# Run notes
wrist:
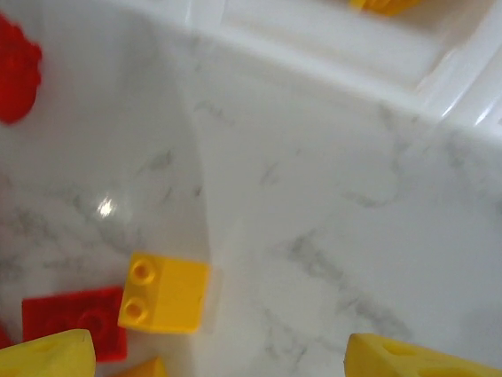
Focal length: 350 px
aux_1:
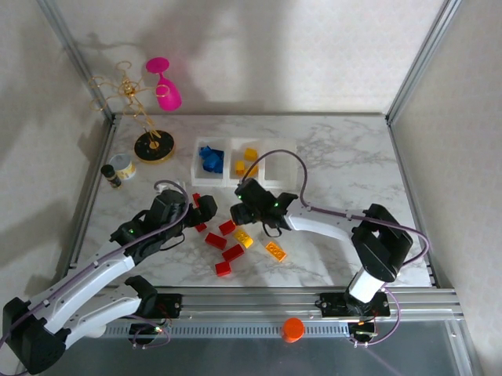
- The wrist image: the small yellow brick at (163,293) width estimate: 1.5 inches.
